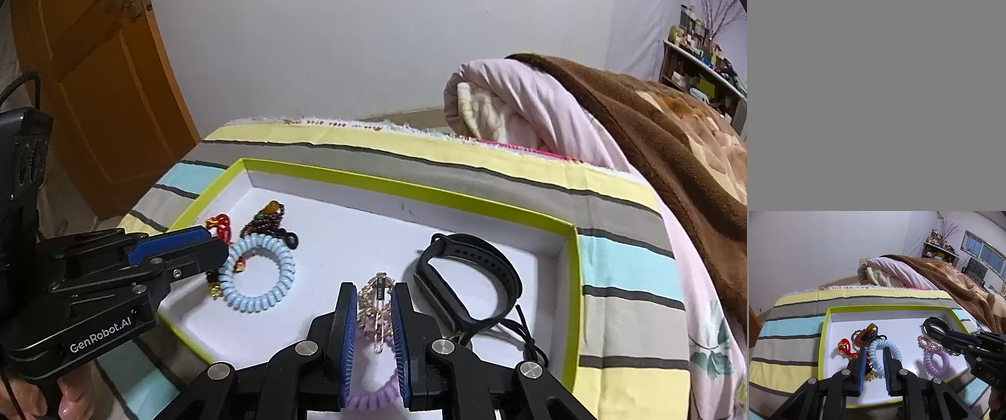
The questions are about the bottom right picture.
Let me know the depth of pixel (817, 298). In centimeters, please. Roughly 23.8 cm from the viewpoint.
Pixel (812, 340) further away than the rolled pink quilt at (886, 272)? (yes/no) no
Q: distance between pixel (835, 381) and the rolled pink quilt at (886, 272) in centimeters? About 54.4 cm apart.
Pixel (835, 381) or pixel (966, 301): which one is farther away from the camera? Pixel (966, 301) lies farther out.
